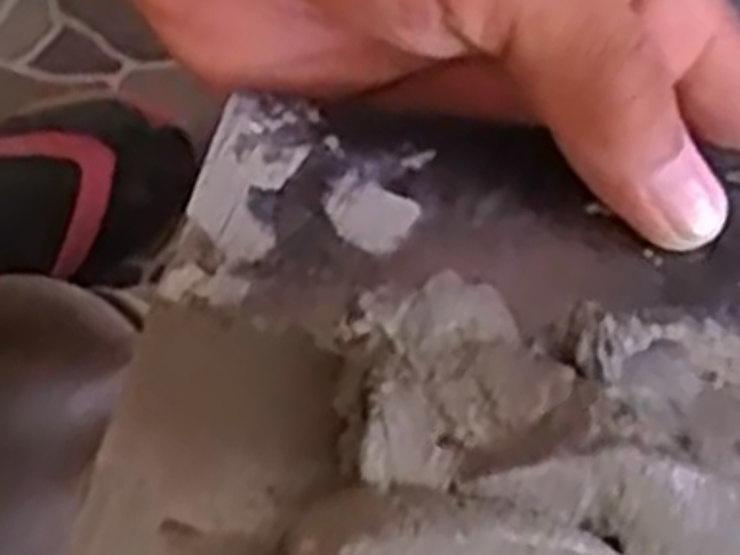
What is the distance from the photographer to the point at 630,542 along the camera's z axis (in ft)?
0.660

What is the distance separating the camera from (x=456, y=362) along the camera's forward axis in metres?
0.208

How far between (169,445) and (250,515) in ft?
0.054

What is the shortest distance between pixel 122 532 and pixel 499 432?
5.6 centimetres

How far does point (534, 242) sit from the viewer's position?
239mm

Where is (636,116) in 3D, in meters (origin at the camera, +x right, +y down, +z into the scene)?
(0.042, -0.025, 0.227)

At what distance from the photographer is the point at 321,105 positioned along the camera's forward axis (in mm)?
248

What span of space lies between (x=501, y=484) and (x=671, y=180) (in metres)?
0.064

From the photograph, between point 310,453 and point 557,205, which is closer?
point 310,453

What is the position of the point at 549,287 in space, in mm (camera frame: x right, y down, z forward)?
(29, 2, 234)

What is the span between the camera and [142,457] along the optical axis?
8.41 inches

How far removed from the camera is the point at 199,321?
225 mm

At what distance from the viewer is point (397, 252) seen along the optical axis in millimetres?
234

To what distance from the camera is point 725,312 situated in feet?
0.772

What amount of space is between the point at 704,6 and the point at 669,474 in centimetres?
8.4

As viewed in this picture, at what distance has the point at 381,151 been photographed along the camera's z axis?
0.244 metres

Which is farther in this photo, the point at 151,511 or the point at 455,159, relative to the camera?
the point at 455,159

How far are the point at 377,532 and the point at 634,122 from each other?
78 millimetres

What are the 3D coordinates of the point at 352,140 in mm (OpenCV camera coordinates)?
(-3, -23, 244)
